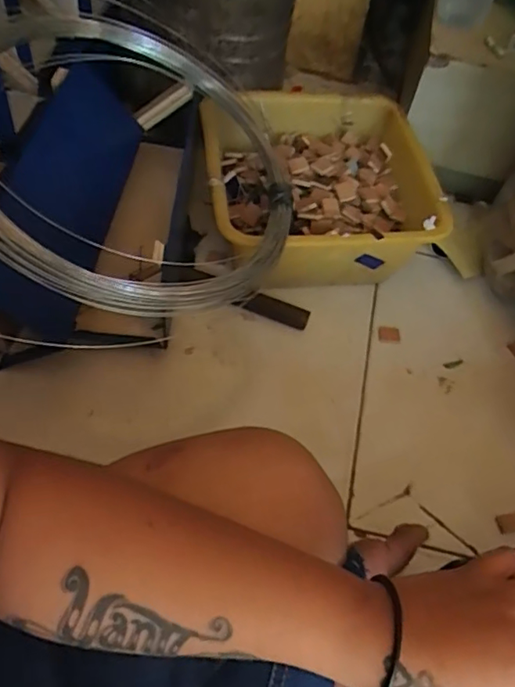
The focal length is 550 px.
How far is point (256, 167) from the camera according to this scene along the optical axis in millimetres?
719

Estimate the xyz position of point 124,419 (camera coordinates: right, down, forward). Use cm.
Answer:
(-14.2, 8.1, 58.4)

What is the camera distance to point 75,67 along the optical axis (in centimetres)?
61.8

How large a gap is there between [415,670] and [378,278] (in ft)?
1.719

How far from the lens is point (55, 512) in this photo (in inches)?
10.40

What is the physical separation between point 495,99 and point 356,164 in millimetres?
193

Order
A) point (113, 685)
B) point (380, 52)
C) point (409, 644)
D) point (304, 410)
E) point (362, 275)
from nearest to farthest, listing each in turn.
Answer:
point (409, 644), point (113, 685), point (304, 410), point (362, 275), point (380, 52)

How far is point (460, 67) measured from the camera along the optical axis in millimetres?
672

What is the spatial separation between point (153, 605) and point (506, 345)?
0.561m

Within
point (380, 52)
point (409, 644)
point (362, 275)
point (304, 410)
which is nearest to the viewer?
point (409, 644)

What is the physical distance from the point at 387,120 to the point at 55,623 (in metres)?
0.698

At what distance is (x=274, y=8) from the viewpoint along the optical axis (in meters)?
0.662

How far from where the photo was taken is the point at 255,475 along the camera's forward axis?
0.345 m

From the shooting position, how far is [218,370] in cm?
62.2

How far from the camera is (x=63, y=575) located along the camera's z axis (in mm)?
258

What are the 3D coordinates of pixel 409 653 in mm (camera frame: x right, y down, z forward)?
(70, 142, 250)

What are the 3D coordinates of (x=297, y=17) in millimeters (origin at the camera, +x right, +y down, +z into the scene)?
(68, -561, 938)

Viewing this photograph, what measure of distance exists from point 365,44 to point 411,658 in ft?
3.678

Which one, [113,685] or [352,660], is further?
[113,685]

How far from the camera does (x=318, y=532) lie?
351 mm

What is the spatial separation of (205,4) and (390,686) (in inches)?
25.90

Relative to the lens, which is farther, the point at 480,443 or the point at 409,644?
the point at 480,443

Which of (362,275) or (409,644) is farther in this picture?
(362,275)
